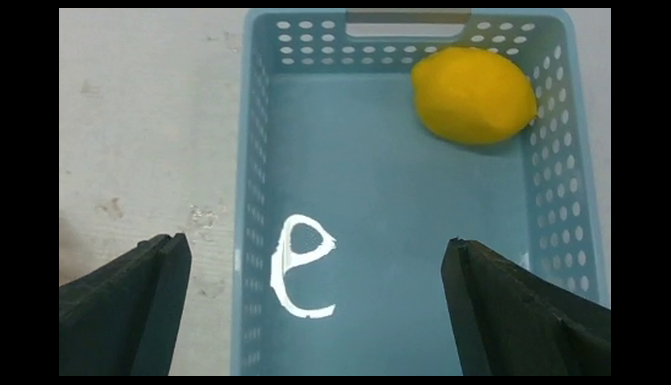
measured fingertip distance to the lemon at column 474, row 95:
23.1 cm
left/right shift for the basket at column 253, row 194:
left 4.2 cm
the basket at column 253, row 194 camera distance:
33.8 cm
